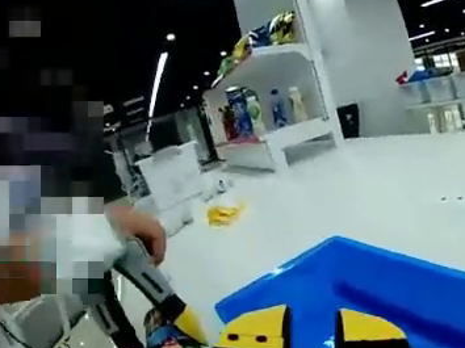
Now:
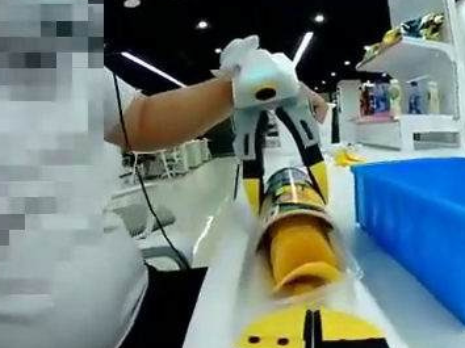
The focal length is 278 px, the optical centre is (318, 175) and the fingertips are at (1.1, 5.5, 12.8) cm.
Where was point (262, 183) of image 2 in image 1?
[139, 344]
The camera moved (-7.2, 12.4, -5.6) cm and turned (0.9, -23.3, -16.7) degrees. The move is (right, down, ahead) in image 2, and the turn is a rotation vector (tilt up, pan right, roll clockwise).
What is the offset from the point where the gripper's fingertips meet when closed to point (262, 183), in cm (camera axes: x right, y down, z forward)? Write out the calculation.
Match in image 1: (139, 344)
Lens distortion: too large to triangulate
Depth ≈ 32.3 cm
Right of the camera = (x - centre x) * depth / focal length = (262 - 318) * 32.3 / 278 = -6.5 cm
Down from the camera = (y - centre y) * depth / focal length = (183 - 175) * 32.3 / 278 = 0.9 cm
From the fingertips = (right, down, depth) - fingertips = (-6.5, 0.9, 32.3) - (1.1, 5.5, 12.8) = (-7.6, -4.6, 19.5) cm
Between the fingers? no
